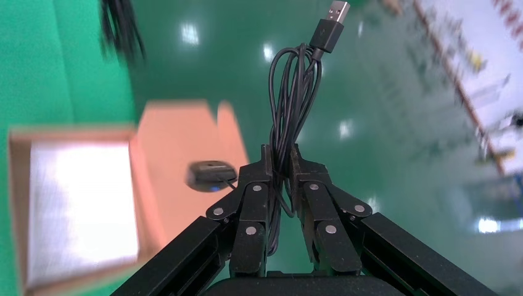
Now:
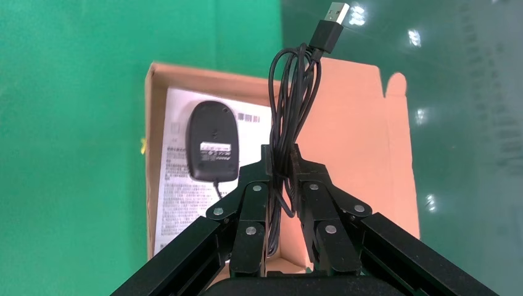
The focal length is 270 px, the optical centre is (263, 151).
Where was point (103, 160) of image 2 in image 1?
out of view
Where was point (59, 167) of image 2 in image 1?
out of view
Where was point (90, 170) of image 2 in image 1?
out of view
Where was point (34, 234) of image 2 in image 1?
out of view
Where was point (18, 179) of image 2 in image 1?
out of view
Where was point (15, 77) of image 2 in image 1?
out of view
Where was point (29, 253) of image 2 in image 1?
out of view
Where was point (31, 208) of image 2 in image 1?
out of view
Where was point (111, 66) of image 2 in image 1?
out of view
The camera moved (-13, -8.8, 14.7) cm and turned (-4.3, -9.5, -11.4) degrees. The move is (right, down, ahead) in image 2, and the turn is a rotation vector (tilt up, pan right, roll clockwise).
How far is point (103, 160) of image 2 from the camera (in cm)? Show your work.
In image 1: out of view, so can't triangulate
Depth ~ 27.8 cm
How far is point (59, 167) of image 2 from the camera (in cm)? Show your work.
In image 1: out of view, so can't triangulate
Depth ~ 25.8 cm
